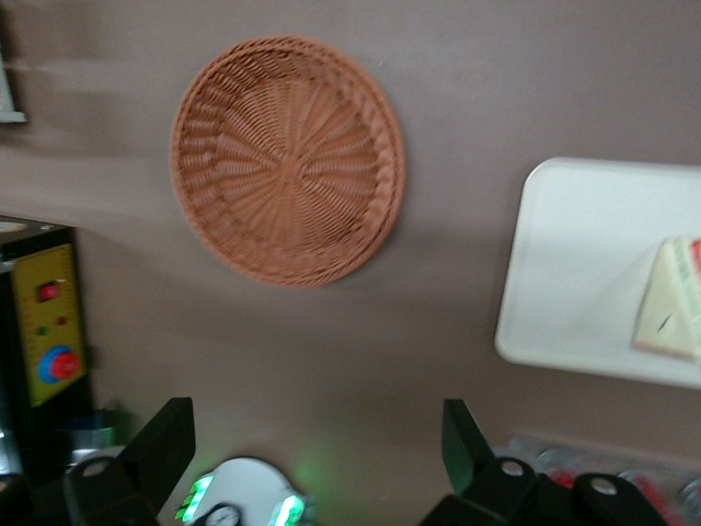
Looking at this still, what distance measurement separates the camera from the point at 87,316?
0.693 m

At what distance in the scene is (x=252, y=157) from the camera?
551mm

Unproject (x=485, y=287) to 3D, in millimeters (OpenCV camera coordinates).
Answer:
(174, 25, 559)

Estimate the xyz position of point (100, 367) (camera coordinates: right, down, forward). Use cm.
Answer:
(-43.3, 16.9, 72.1)

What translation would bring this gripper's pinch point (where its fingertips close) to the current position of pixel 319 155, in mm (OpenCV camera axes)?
(-31, -195, 369)

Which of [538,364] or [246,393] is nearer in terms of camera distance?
[538,364]

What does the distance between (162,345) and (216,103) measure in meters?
0.391

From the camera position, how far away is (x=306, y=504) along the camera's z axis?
2.395 feet

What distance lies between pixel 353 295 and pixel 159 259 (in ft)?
0.980

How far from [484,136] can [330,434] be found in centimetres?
49.5

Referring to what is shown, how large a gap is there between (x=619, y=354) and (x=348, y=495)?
1.546ft

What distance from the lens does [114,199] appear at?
0.620 meters

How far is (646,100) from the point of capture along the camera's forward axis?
0.465 meters

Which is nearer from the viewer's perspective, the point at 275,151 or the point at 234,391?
the point at 275,151

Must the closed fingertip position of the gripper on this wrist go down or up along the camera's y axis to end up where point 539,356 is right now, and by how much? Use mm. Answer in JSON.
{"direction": "down", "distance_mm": 66}

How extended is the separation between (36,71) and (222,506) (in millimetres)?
669

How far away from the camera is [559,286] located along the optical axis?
541 millimetres

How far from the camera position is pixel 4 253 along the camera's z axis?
53.5cm

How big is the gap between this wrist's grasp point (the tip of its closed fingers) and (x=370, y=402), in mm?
506

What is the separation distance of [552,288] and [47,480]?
80.9cm

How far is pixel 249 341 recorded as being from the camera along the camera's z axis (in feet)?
2.138

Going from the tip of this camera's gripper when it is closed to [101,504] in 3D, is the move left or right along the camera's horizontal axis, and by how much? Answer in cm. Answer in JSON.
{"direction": "left", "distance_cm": 4.2}

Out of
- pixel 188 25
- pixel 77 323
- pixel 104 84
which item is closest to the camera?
pixel 188 25

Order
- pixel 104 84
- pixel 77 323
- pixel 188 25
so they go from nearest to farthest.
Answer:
pixel 188 25 < pixel 104 84 < pixel 77 323

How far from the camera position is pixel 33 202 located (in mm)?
646

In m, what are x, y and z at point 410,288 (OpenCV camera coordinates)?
(0.077, 0.027, 0.579)

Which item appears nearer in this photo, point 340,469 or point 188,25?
point 188,25
